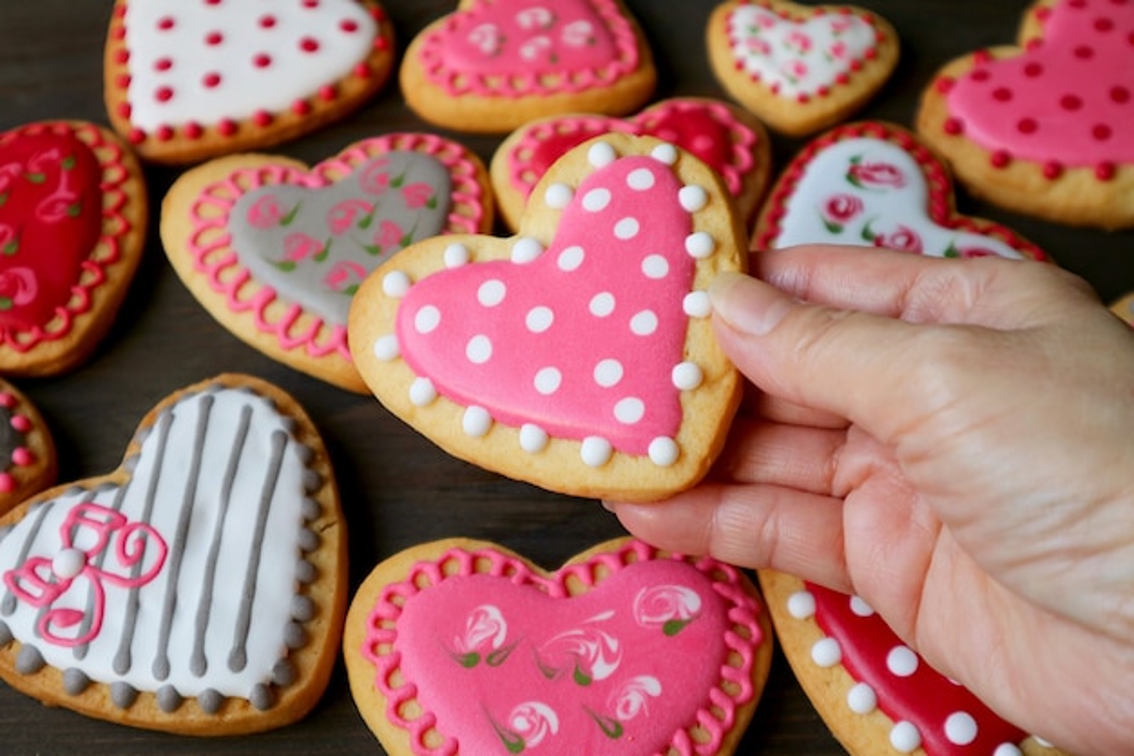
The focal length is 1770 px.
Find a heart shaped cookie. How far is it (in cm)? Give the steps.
Pixel: (569, 327)
Edges: (388, 407), (739, 251)
Span in the image = √((739 - 388)² + (407 - 251)²) = 384 px
Actual span ≈ 7.0 cm
Depth = focal length · actual span / span in the image = 1770 · 7.0 / 384 = 32.3 cm
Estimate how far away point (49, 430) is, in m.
0.369
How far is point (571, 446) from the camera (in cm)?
31.9
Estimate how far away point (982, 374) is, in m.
0.289
